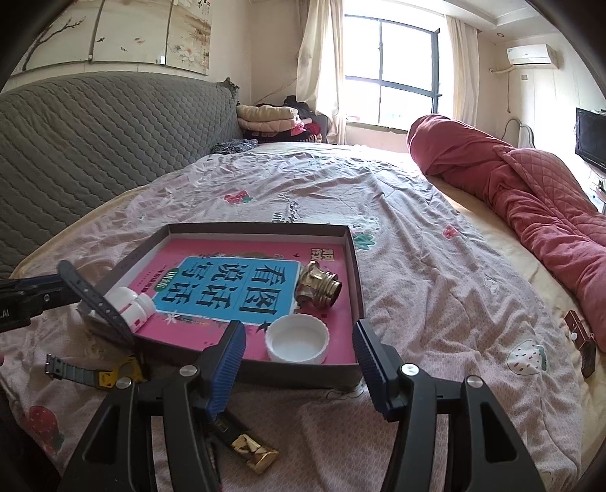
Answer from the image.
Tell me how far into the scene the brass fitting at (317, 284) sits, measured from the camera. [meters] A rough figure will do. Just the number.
0.21
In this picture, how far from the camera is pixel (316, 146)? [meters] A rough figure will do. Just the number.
1.41
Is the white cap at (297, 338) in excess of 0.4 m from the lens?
No
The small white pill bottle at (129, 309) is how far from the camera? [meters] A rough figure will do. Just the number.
0.18
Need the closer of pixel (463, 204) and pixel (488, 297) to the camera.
pixel (488, 297)
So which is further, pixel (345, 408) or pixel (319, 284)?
pixel (319, 284)
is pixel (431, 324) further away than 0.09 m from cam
Yes
